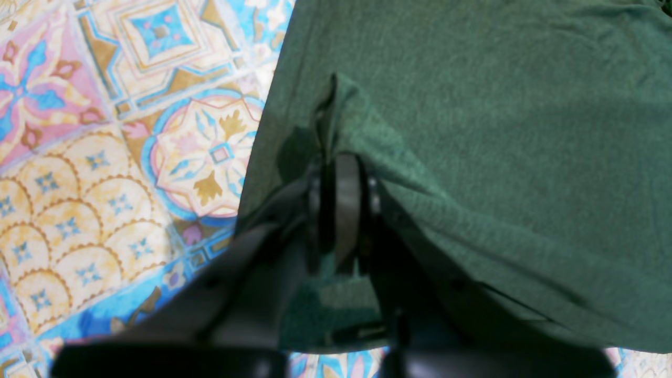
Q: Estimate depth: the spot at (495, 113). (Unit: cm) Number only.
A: 22.2
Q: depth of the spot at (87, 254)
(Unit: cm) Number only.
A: 15.9
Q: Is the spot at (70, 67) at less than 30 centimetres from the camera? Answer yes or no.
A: Yes
